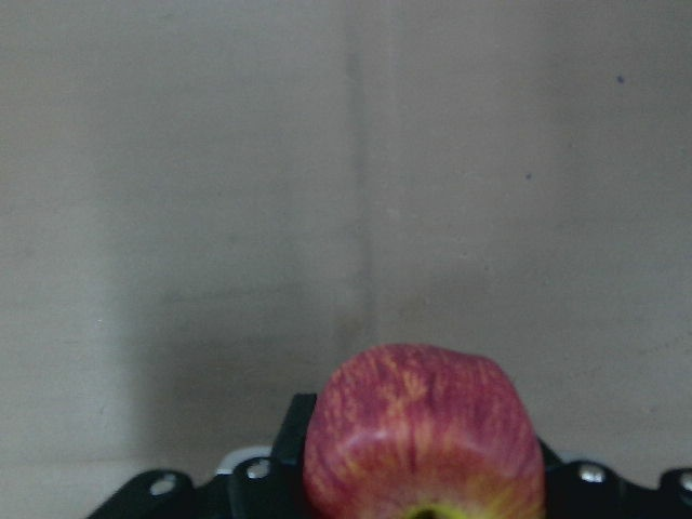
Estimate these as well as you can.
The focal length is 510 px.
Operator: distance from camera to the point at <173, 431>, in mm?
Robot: 194
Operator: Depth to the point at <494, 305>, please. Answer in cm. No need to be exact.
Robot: 18
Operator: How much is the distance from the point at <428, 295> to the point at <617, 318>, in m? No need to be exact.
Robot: 0.07
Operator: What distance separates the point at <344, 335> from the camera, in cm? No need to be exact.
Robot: 19
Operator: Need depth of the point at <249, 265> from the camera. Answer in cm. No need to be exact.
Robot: 18
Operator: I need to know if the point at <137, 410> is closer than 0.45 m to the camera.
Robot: yep
